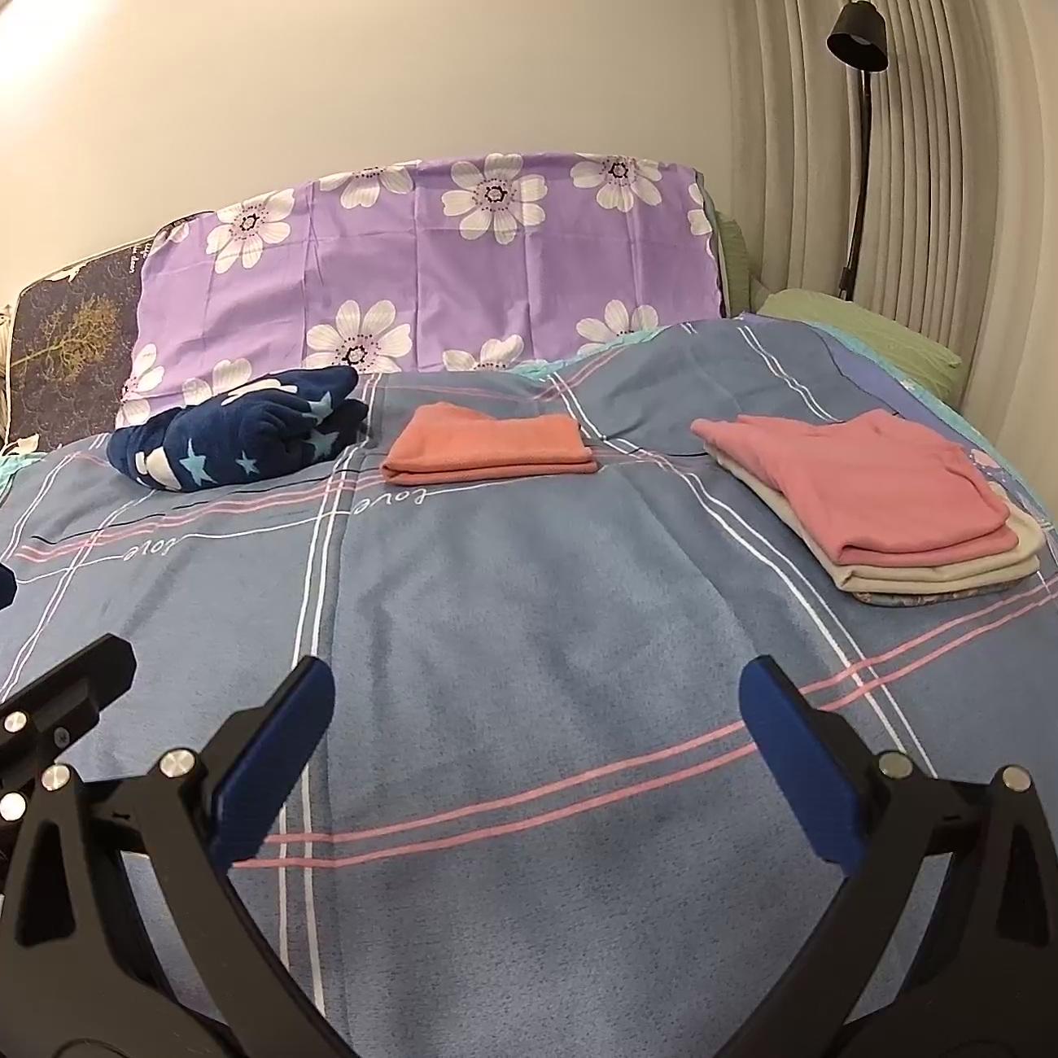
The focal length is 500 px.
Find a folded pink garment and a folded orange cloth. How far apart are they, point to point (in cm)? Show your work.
Folded pink garment: at (868, 487), depth ≈ 28.1 cm
Folded orange cloth: at (489, 448), depth ≈ 45.8 cm
Difference in the image plane ≈ 27.0 cm
Depth difference = 45.8 - 28.1 = 17.7 cm
Distance = sqrt(difference in the image plane^2 + depth difference^2) = sqrt(27.0^2 + 17.7^2) = 32.3 cm
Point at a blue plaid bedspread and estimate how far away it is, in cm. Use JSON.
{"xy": [534, 602], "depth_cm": 30.4}
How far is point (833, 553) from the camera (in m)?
0.244
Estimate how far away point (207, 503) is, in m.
0.429
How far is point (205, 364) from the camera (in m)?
0.886
